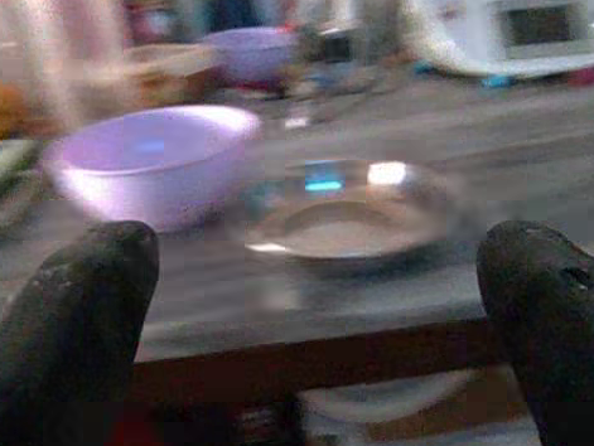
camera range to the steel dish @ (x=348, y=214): 333 millimetres
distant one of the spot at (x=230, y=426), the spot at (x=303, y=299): the spot at (x=230, y=426)
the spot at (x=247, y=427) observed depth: 903 millimetres
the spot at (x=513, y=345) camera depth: 87 millimetres
